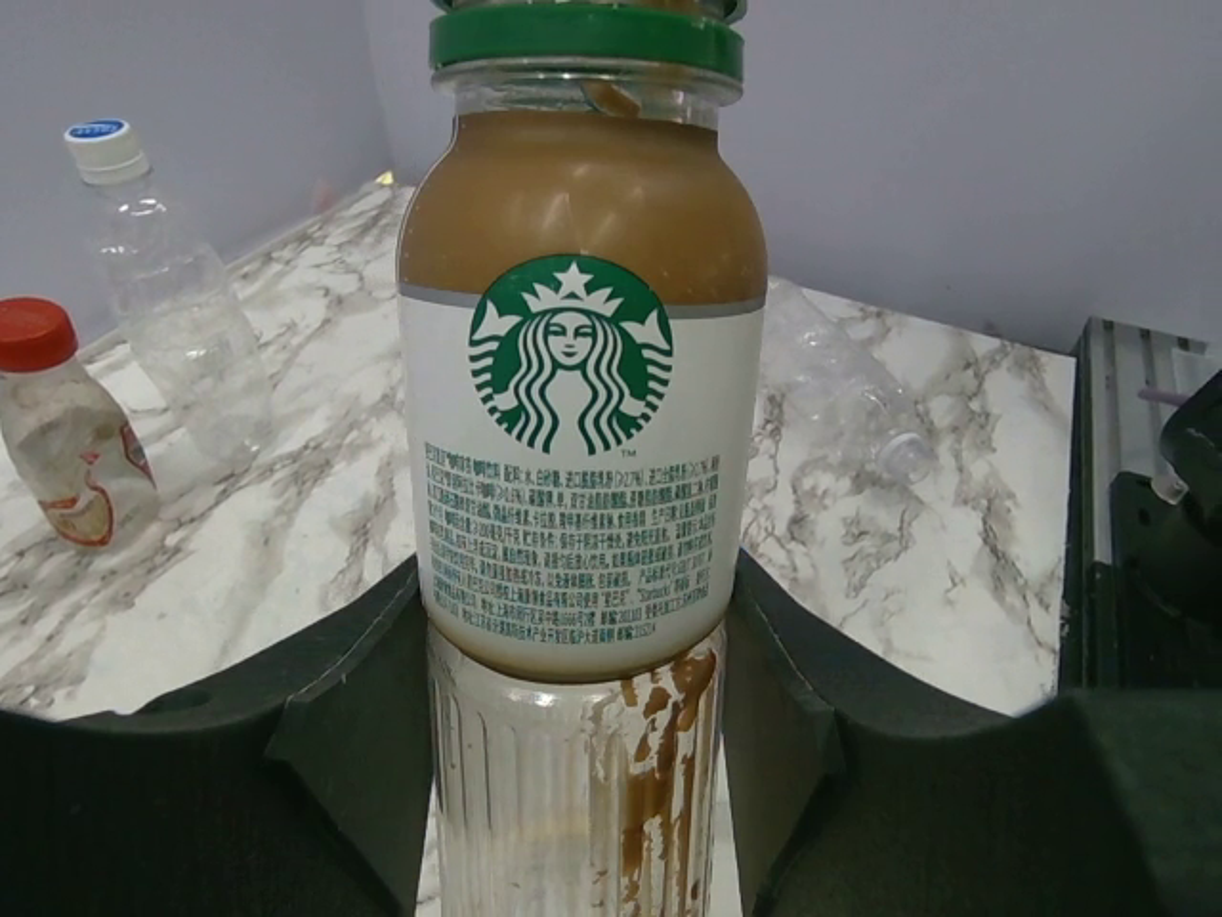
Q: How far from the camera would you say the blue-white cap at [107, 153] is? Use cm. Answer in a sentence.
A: Looking through the camera, the blue-white cap at [107, 153] is about 36.4 centimeters away.
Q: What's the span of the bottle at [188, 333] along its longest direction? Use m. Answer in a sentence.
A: At full length, the bottle at [188, 333] measures close to 0.217 meters.
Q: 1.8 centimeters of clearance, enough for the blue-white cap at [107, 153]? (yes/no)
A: no
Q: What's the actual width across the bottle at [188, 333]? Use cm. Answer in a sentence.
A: The bottle at [188, 333] has a width of 6.3 centimeters.
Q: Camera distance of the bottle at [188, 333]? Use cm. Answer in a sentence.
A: In camera coordinates, the bottle at [188, 333] has a depth of 43.6 centimeters.
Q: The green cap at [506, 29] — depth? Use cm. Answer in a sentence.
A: The green cap at [506, 29] appears at a camera distance of 8.4 centimeters.
